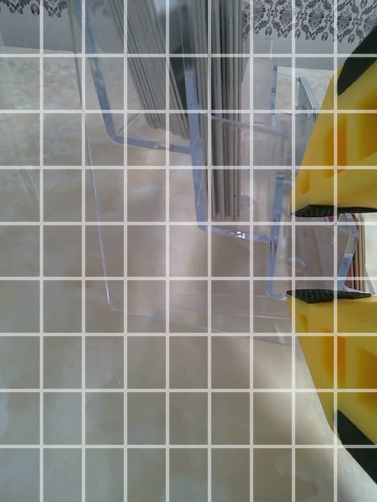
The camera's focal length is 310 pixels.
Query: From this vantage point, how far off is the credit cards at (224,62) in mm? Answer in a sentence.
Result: The credit cards at (224,62) sit about 64 millimetres away.
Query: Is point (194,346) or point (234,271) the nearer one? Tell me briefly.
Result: Point (194,346), I think.
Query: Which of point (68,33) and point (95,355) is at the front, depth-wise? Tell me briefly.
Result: Looks like point (95,355).
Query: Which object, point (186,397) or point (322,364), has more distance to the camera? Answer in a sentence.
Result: It's point (186,397).
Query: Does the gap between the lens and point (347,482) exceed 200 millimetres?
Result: no
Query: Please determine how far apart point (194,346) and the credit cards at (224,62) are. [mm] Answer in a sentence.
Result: It comes to 87 millimetres.
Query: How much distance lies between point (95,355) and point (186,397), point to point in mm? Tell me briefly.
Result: 34 millimetres
